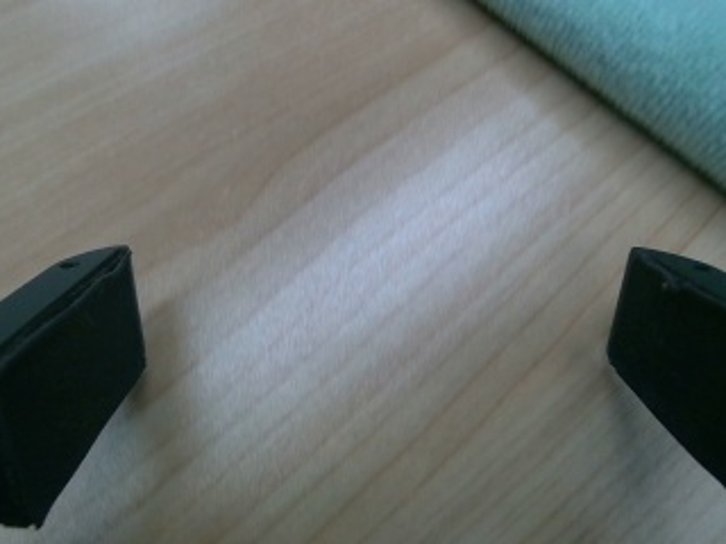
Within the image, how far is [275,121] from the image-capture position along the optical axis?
0.395ft

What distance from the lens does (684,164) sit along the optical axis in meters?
0.12

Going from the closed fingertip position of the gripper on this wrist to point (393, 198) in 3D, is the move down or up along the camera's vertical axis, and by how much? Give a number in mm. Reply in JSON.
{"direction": "up", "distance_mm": 19}

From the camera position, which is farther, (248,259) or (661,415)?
(248,259)

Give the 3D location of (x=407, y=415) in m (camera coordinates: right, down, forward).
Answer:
(0.009, 0.028, 0.097)

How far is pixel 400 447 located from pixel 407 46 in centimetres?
10.1

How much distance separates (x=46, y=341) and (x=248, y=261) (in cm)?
4.9

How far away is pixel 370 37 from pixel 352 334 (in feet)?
0.27

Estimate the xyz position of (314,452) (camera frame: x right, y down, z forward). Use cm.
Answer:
(-0.9, 3.4, 9.3)

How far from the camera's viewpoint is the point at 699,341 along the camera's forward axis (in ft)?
0.23

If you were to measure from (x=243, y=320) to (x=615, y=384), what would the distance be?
7.7 centimetres

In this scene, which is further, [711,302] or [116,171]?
[116,171]

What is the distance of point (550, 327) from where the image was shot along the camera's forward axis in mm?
105

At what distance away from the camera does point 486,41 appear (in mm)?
134

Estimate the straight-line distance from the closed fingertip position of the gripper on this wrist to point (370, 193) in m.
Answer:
0.02

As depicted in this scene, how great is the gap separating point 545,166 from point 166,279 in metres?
0.09

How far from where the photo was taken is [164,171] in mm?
113

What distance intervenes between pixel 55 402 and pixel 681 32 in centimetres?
14.3

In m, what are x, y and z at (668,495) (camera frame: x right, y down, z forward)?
(0.057, 0.042, 0.094)

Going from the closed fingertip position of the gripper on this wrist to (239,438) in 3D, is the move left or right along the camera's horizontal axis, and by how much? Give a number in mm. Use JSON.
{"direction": "left", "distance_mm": 29}

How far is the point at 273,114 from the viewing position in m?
0.12

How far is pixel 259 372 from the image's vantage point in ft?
0.32

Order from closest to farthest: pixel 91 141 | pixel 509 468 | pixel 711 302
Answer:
pixel 711 302, pixel 509 468, pixel 91 141

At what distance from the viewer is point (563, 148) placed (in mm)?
122

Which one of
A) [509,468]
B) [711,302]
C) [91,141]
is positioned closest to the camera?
[711,302]

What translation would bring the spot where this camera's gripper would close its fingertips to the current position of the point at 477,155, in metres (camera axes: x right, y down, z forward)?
(0.022, -0.030, 0.008)

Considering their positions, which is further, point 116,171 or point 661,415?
point 116,171
